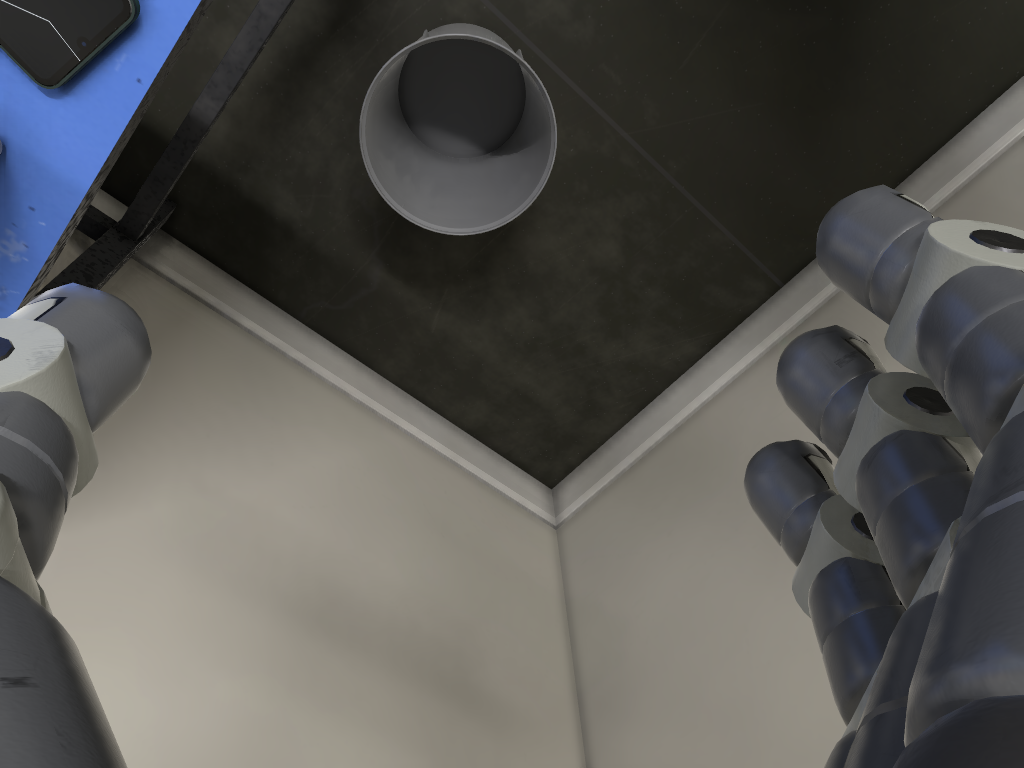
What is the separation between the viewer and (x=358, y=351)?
1376 millimetres

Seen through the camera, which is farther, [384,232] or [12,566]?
[384,232]

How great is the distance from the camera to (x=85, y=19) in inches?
15.22

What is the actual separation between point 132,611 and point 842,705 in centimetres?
80.1

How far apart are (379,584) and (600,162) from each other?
2.394 ft

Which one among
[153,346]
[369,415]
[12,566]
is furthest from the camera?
[369,415]

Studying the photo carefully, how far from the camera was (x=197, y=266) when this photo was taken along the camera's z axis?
4.063 ft

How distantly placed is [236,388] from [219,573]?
13.04 inches

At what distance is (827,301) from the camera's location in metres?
1.246

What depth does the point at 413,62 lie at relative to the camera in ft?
3.654

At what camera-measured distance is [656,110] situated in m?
1.168

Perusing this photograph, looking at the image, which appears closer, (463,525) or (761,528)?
(761,528)

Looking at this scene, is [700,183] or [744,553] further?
[700,183]

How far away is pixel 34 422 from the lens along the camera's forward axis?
0.115 meters

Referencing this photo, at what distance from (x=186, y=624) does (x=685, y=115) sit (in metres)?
0.986

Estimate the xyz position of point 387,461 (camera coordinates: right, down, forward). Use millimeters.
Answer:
(-208, 129, 1260)

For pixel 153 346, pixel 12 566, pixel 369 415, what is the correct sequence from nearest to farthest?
1. pixel 12 566
2. pixel 153 346
3. pixel 369 415

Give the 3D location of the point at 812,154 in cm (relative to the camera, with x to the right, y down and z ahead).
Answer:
(48.4, -36.9, 121.5)

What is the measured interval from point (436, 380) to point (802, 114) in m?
0.764

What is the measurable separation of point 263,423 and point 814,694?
31.95 inches

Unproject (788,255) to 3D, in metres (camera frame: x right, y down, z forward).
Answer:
(0.479, -0.223, 1.308)

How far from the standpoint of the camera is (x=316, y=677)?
87.2 cm

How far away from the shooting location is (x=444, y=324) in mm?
1354
